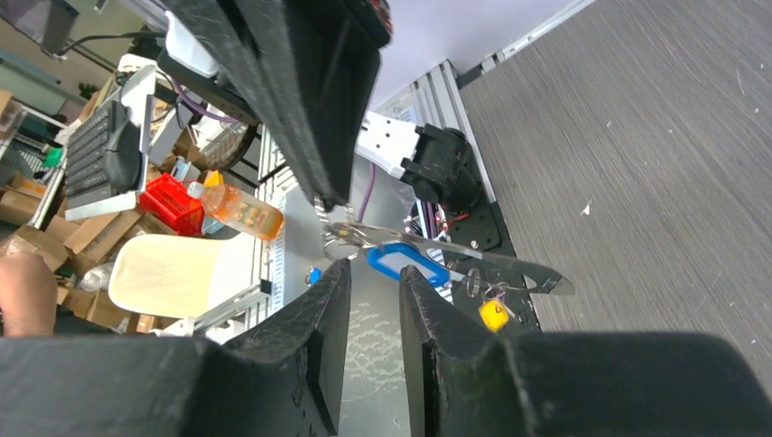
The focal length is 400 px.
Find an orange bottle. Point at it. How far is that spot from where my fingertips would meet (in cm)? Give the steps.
Where the fingertips would meet: at (373, 271), depth ≈ 14.9 cm
Orange bottle: at (234, 208), depth ≈ 79.5 cm
Forward = object depth − fingertip depth = 79.5 − 14.9 = 64.6 cm
Right of the fingertips ≈ -29.4 cm
Down from the fingertips ≈ -4.7 cm
Total distance = √(forward² + right² + down²) = √(64.6² + (-29.4)² + (-4.7)²) = 71.1 cm
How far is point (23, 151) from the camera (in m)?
3.24
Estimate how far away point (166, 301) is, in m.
1.64
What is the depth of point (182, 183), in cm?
312.5
